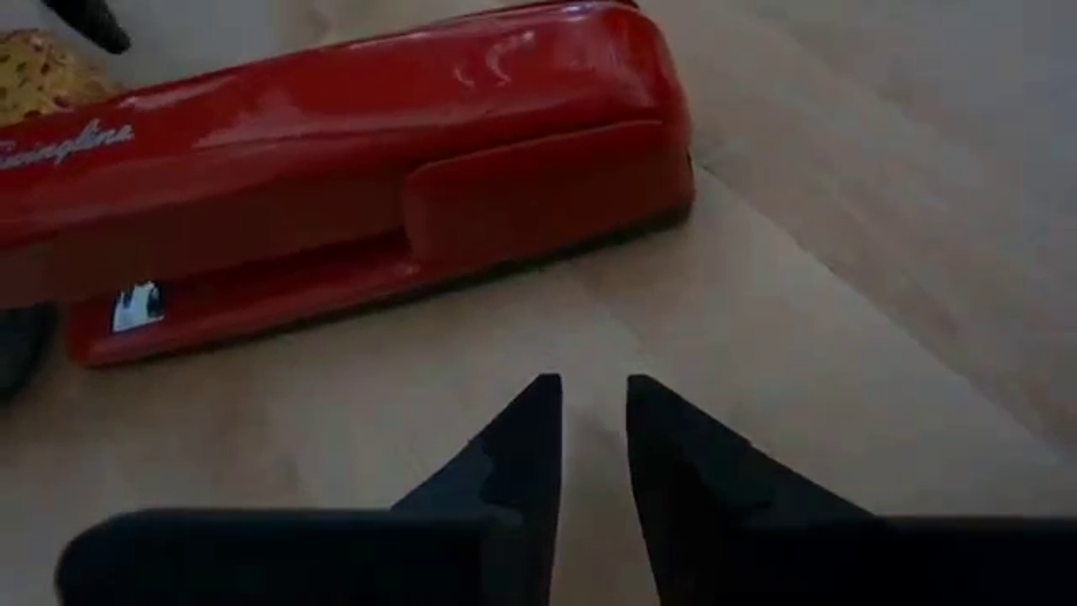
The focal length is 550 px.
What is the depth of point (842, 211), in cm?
13.1
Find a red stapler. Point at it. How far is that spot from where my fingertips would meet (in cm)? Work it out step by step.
Where the fingertips would meet: at (597, 400), depth ≈ 10.9 cm
Red stapler: at (290, 187), depth ≈ 11.1 cm
Ahead = object depth − fingertip depth = 11.1 − 10.9 = 0.2 cm
Right of the fingertips ≈ -6.3 cm
Down from the fingertips ≈ -4.3 cm
Distance = √(ahead² + right² + down²) = √(0.2² + (-6.3)² + (-4.3)²) = 7.6 cm
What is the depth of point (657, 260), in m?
0.14
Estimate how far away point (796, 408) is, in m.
0.12
